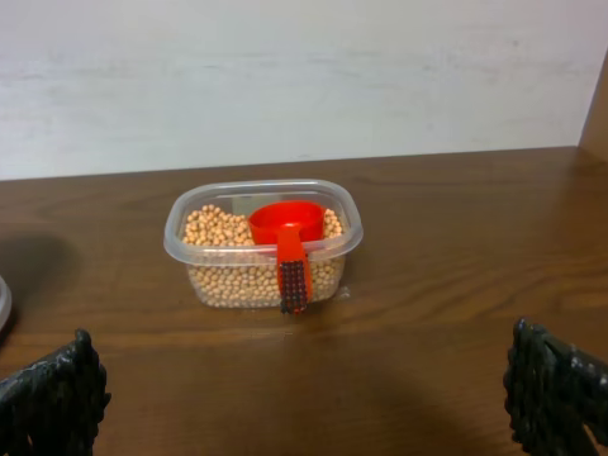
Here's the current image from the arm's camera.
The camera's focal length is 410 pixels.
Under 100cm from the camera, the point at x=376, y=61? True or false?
True.
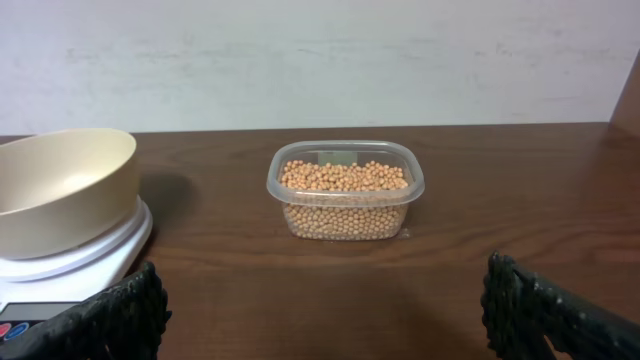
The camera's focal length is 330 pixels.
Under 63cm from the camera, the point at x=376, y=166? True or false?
True.
